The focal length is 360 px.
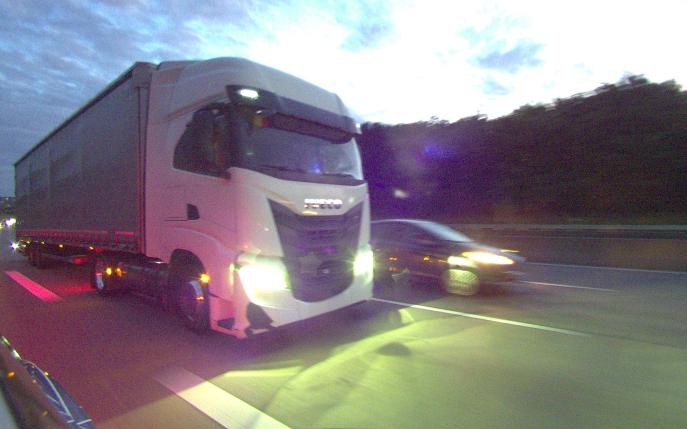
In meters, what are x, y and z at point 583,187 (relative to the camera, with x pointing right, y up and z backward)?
(21.90, 2.23, -31.94)

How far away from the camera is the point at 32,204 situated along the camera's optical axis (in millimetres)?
12022

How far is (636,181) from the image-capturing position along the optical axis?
30.1 meters

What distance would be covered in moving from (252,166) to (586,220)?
34.8m

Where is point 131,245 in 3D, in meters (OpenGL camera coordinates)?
(-3.42, -0.52, -5.91)

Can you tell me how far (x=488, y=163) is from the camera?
3982cm

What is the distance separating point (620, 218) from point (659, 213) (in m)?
2.63

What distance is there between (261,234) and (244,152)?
2.21 meters

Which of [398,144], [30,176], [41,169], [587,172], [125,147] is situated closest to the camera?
[125,147]

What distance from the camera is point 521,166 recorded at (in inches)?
1608

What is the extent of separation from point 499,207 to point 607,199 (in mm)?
8998

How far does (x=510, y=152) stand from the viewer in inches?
1457

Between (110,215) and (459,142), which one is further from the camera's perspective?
(459,142)

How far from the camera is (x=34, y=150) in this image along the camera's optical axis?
1154 cm

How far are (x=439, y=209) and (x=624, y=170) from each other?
1714 cm

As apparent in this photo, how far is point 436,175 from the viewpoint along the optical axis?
4024cm

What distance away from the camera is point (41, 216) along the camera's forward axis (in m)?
10.9

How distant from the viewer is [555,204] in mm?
34287

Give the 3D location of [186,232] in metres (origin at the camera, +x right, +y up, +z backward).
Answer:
(-2.31, -0.28, -5.45)

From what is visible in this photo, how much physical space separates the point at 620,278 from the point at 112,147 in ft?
36.6

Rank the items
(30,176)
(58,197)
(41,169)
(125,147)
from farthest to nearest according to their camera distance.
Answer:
(30,176), (41,169), (58,197), (125,147)

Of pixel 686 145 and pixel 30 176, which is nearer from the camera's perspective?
pixel 30 176
